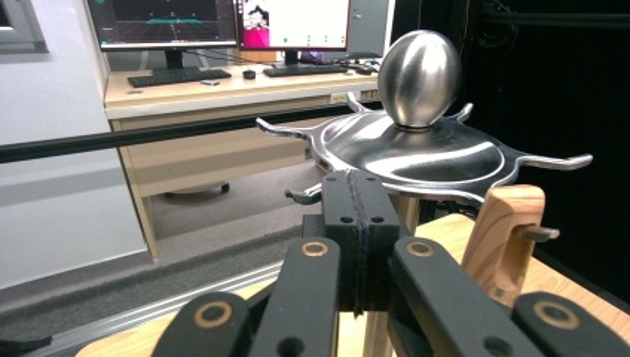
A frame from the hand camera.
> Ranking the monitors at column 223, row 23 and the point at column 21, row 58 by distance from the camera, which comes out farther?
The monitors at column 223, row 23 is the more distant one.
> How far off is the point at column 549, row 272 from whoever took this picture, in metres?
Estimated at 0.612 m.
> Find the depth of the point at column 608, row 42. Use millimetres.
Approximately 1084 mm.
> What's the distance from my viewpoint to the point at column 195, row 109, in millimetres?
I'd estimate 1238 mm.
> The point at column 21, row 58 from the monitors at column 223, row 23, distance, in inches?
~32.7 in
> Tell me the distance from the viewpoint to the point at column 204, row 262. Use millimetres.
About 1453 mm from the camera.
